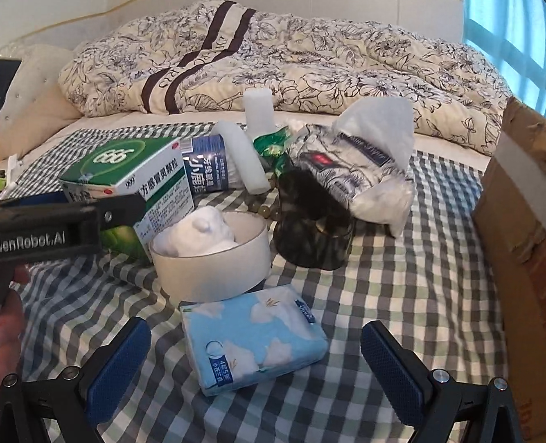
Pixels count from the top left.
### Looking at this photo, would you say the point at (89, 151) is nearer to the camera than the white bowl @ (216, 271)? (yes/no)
No.

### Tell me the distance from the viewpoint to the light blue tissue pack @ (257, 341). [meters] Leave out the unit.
0.121

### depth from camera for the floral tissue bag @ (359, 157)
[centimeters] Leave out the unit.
21.9

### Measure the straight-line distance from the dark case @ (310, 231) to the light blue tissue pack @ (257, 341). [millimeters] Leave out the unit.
83

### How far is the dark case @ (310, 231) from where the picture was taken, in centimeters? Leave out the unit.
17.3

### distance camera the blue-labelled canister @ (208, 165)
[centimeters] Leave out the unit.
23.2

